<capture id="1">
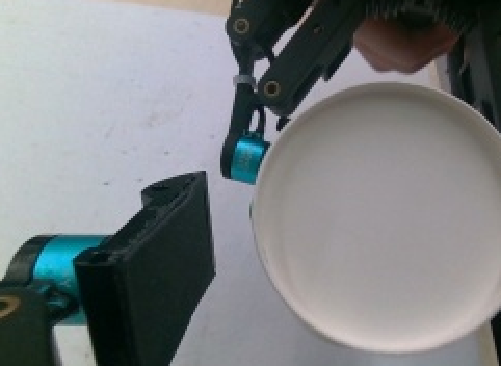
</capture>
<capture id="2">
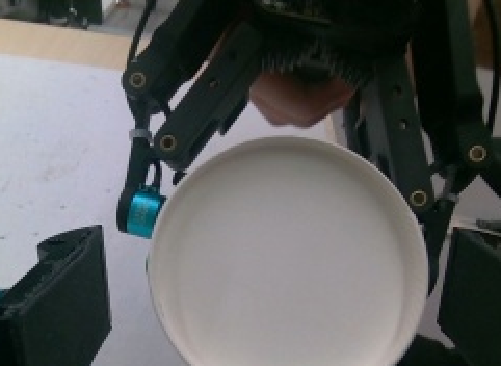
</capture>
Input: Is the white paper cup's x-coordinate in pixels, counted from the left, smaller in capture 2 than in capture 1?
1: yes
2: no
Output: 1
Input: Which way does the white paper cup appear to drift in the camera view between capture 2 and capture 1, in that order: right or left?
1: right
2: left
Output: 1
